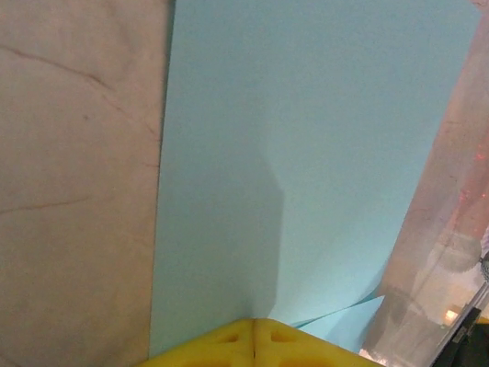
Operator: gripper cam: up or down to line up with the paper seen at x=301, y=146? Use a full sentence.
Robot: In the wrist camera frame, the gripper points at the paper seen at x=301, y=146 by going up.
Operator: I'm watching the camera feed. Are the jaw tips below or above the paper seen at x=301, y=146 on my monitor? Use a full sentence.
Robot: The jaw tips appear below the paper seen at x=301, y=146 in the image.
